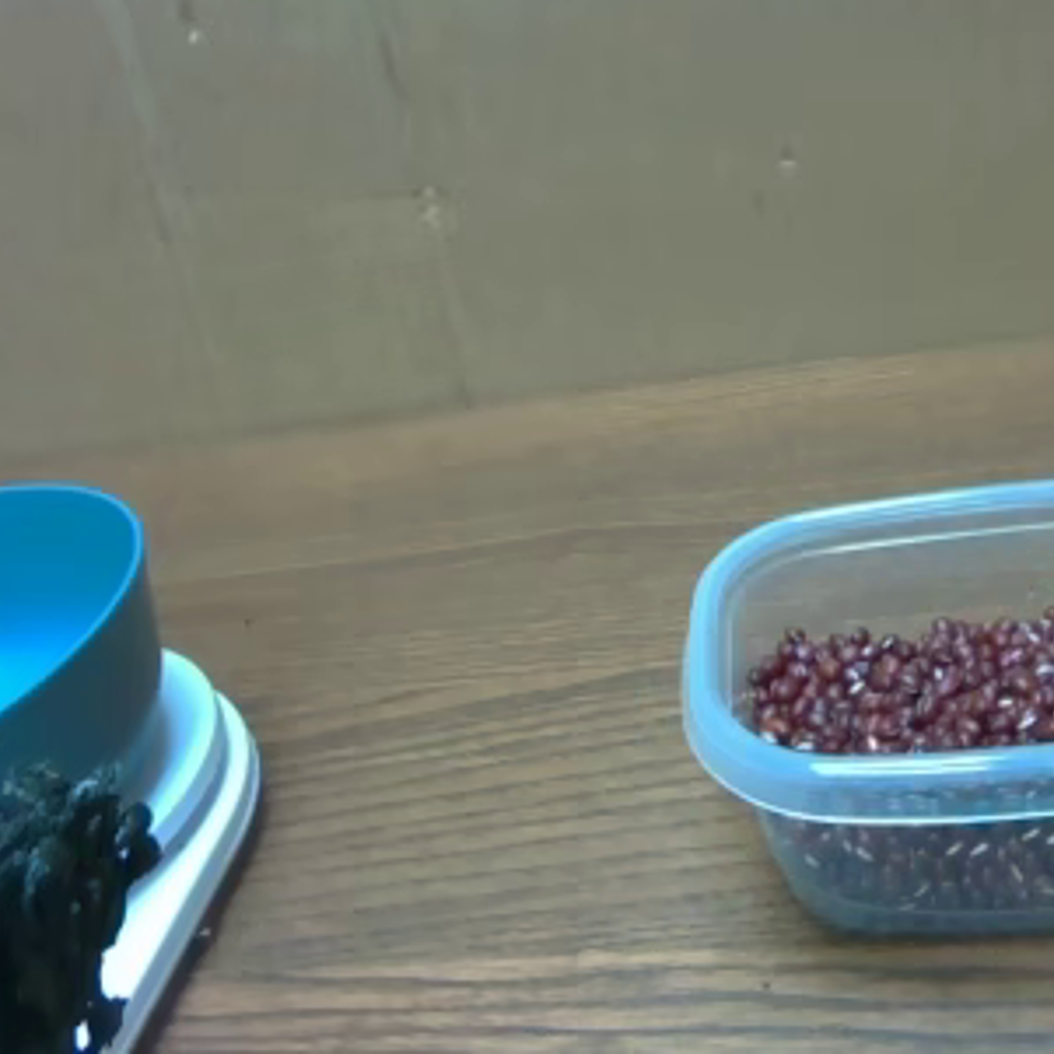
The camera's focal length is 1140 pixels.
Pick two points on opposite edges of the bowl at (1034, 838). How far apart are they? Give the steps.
Real span: about 12.3 cm
Edges: (1003, 488), (1043, 928)
Apparent span = sqrt((1043 - 1003)^2 + (928 - 488)^2) = 442 px
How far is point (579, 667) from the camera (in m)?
0.419
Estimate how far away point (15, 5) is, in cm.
57.3
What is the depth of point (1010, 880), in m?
0.270
